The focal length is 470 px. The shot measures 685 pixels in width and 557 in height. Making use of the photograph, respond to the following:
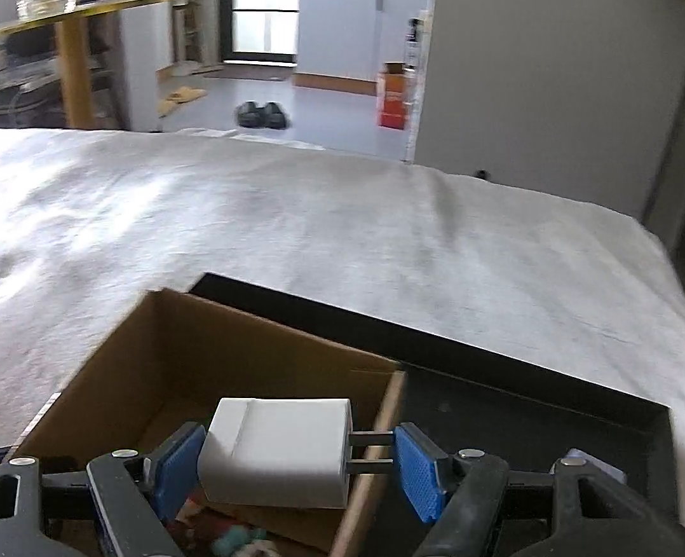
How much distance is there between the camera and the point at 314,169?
629 mm

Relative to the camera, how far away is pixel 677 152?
4.012ft

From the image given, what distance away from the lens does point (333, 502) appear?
112 mm

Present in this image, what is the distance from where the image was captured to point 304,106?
2.23m

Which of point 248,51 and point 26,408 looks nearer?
point 26,408

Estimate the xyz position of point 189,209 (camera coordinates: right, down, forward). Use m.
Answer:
(-0.175, -0.082, 0.524)

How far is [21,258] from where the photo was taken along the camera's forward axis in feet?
1.37

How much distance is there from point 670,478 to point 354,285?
313 millimetres

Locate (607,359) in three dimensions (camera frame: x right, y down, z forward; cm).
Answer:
(24.1, 6.8, 37.6)

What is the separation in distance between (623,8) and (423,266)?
1271mm

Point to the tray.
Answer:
(541, 401)

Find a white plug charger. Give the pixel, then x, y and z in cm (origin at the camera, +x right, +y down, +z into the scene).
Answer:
(274,451), at (-1.7, 4.3, 11.3)

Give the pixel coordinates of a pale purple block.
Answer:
[610,468]

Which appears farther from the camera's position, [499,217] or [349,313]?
[499,217]

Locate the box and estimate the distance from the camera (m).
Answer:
(222, 349), 0.254 m

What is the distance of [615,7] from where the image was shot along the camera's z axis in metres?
1.07

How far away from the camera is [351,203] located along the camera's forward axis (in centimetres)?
56.1

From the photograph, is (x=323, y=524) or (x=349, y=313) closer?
(x=323, y=524)

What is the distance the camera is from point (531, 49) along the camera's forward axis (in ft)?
4.04

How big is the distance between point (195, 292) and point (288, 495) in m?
0.27

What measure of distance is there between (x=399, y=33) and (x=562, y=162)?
4.254 ft
